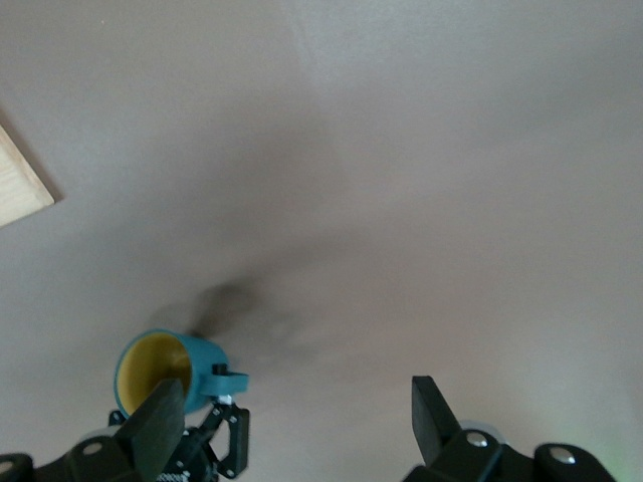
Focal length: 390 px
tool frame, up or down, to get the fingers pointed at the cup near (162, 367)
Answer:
Down
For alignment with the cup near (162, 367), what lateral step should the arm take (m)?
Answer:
Left by 0.147 m
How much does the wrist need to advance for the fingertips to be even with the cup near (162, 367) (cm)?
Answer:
21.1 cm
